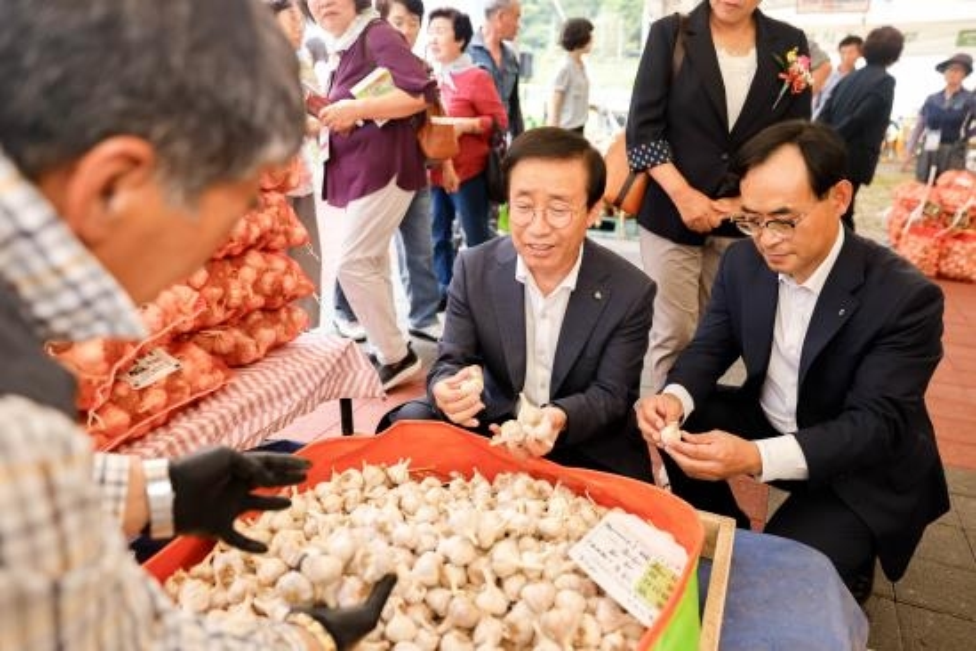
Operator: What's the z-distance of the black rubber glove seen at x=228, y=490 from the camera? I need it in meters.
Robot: about 1.42 meters
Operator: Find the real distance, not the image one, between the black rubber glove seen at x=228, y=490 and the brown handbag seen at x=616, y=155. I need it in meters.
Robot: about 1.93 meters
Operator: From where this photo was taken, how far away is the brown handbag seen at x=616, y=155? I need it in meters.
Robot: about 3.00 meters
